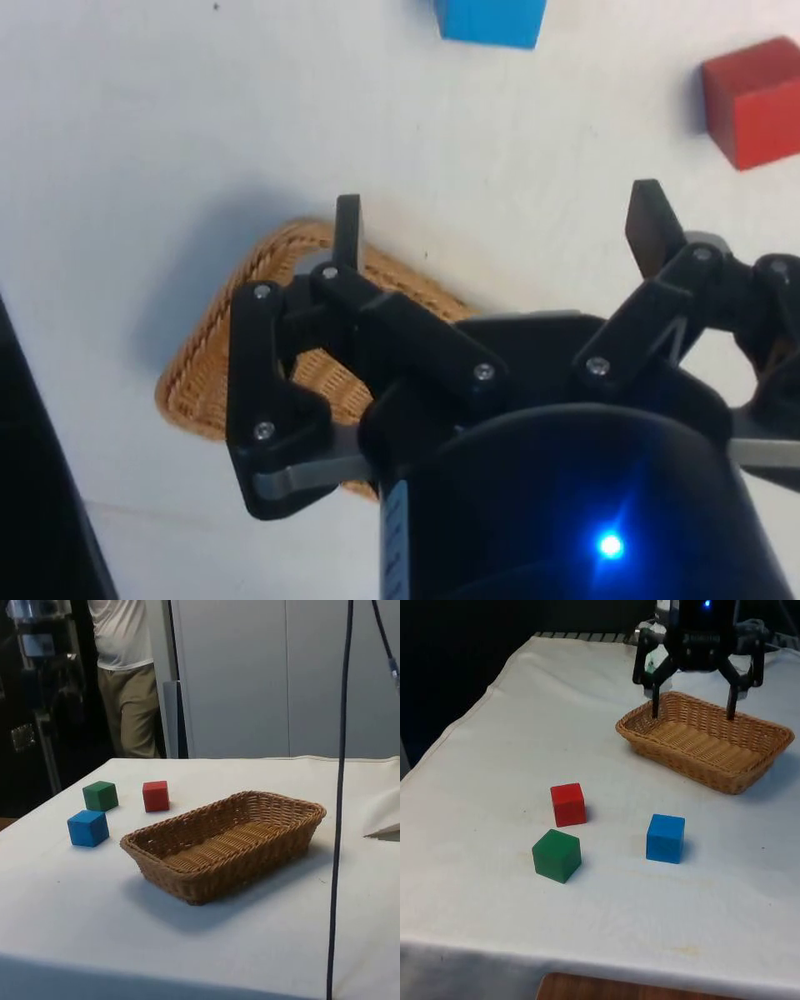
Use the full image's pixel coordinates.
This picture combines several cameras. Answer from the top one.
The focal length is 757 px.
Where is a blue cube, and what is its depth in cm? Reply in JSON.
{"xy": [490, 20], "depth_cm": 37.5}
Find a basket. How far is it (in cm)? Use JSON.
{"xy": [205, 375], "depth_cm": 54.5}
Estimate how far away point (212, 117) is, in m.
0.457
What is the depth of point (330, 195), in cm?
49.5
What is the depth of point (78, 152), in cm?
46.8
